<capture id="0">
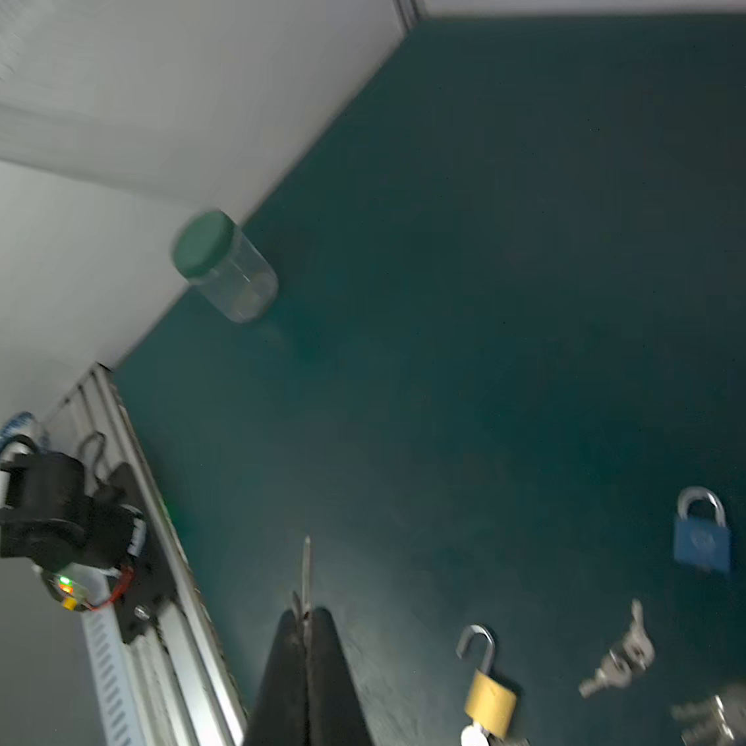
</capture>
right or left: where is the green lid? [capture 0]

Left.

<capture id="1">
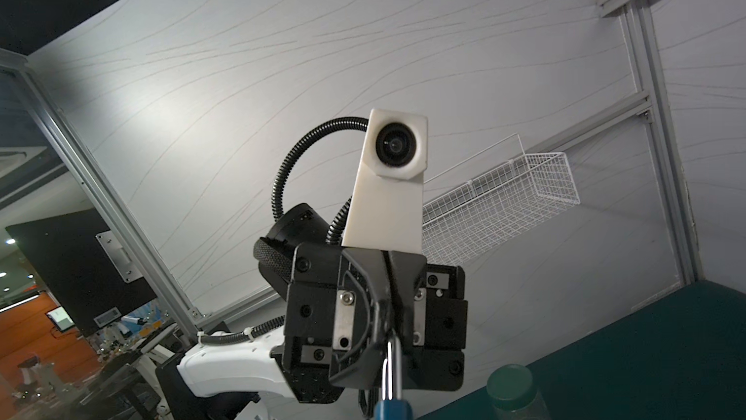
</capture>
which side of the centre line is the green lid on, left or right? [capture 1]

Right.

